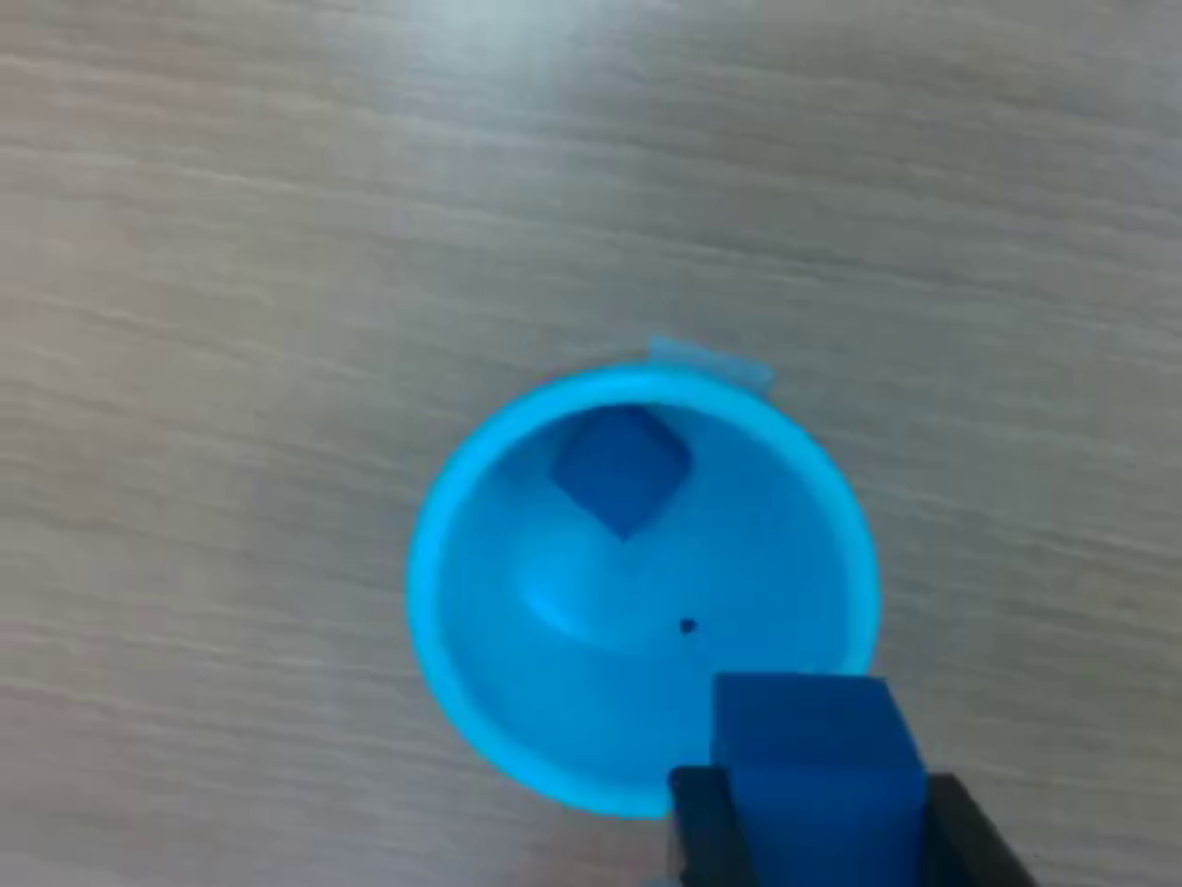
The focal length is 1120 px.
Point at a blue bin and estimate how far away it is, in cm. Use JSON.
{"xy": [580, 605], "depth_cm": 31.5}
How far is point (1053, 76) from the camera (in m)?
0.28
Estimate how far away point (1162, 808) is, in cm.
32.0
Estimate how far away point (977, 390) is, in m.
0.30
